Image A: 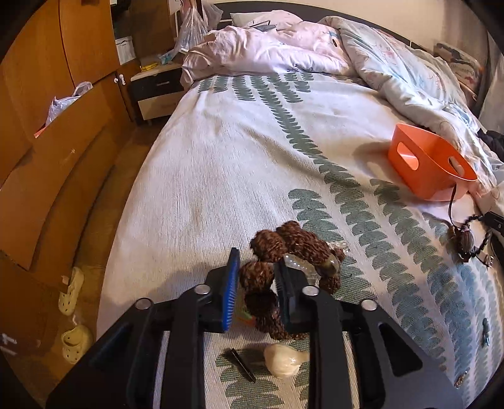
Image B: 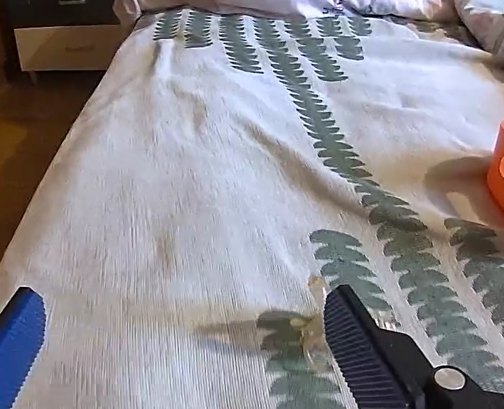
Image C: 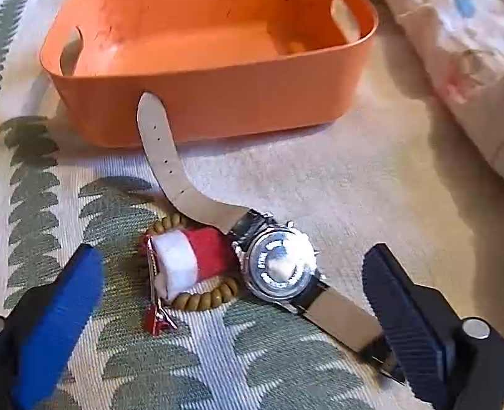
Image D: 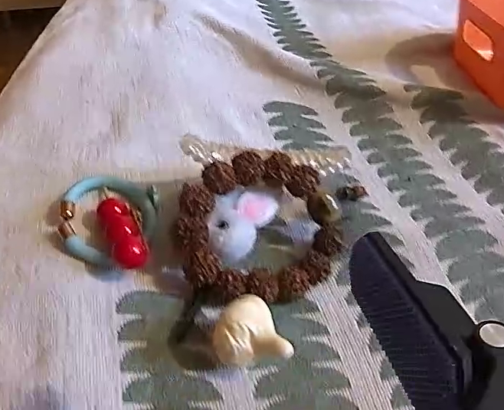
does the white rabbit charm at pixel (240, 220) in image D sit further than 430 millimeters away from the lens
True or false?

false

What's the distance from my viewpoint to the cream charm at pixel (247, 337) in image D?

approx. 209 millimeters

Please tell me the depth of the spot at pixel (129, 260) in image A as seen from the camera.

approx. 195 millimeters

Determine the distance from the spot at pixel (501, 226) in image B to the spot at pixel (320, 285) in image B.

approx. 192 millimeters

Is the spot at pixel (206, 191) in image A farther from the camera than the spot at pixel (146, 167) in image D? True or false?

false

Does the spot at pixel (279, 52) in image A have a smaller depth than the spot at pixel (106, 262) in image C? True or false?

false

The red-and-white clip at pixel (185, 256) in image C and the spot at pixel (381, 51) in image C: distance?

approx. 218 millimeters

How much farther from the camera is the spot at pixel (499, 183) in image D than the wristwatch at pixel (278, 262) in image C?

125 millimeters

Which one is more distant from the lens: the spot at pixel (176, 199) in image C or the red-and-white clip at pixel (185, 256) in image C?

the spot at pixel (176, 199) in image C

